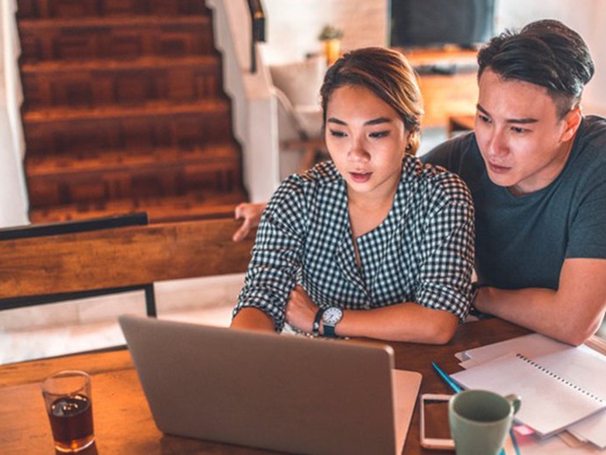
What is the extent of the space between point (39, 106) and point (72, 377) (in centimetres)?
307

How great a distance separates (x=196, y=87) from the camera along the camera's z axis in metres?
3.93

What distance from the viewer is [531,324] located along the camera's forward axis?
1306 millimetres

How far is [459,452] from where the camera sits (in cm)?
88

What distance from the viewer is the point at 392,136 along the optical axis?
1.37m

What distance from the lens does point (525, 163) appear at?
4.47 feet

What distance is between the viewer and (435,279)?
135 centimetres

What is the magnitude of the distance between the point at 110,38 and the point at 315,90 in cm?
164

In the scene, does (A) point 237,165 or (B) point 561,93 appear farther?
(A) point 237,165

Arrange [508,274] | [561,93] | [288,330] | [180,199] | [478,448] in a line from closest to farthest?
[478,448]
[561,93]
[508,274]
[288,330]
[180,199]

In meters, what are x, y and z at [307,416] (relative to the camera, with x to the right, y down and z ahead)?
(0.01, 0.24, 0.91)

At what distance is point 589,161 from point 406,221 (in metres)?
0.39

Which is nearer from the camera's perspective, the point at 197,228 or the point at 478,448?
the point at 478,448

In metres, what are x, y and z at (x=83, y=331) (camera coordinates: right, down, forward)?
(-0.93, 0.44, 3.02)

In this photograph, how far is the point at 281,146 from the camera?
15.3 feet

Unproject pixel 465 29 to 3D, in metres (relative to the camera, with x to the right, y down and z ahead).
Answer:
(1.45, -1.76, 6.16)

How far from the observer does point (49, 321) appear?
122 inches

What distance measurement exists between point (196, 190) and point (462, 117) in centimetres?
176

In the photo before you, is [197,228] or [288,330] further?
[288,330]

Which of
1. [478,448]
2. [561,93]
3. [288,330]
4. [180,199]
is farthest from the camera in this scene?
[180,199]

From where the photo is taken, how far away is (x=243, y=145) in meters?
3.80

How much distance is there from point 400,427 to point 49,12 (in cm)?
376

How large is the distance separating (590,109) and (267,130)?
7.57 ft
